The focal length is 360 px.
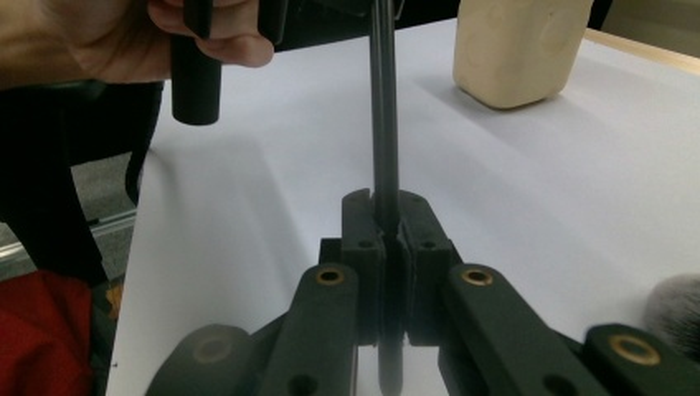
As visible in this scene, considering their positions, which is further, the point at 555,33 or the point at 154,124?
the point at 154,124

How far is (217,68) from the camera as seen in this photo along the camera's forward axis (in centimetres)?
18.6

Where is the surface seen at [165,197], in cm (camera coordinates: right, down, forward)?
(-13.5, 0.0, 26.2)

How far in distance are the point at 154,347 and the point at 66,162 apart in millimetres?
308

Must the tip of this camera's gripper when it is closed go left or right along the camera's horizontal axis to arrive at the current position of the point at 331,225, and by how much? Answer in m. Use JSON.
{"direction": "left", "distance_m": 0.020}

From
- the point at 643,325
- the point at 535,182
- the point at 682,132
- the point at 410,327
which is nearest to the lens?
the point at 410,327

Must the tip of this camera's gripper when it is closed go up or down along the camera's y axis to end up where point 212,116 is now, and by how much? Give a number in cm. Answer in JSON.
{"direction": "up", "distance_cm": 5.2}

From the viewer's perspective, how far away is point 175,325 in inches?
7.07

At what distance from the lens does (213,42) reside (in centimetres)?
16.8

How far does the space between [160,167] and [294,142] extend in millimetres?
111

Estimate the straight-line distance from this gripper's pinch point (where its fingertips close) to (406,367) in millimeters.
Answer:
79

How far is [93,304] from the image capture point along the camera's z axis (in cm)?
27.6

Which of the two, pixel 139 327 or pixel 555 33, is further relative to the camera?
pixel 555 33

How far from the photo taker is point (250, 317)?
0.587 feet

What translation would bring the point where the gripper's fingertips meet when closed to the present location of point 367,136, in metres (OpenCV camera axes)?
(0.006, -0.058, 0.188)

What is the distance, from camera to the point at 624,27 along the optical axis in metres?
1.288

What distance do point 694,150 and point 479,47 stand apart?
0.168 metres

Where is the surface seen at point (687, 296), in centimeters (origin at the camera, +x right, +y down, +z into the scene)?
(13.5, 4.0, 14.3)

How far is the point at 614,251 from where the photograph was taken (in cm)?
19.0

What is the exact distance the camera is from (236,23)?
0.163 meters

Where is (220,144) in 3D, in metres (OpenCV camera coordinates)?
(-0.113, -0.046, 0.313)

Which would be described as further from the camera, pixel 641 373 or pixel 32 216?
pixel 32 216

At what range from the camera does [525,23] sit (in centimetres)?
26.2

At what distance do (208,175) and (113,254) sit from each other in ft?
3.232

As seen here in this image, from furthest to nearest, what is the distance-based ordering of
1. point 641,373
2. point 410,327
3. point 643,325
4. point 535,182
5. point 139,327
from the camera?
1. point 535,182
2. point 139,327
3. point 643,325
4. point 410,327
5. point 641,373

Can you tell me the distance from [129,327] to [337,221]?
0.124 meters

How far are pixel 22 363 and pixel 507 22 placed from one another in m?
0.382
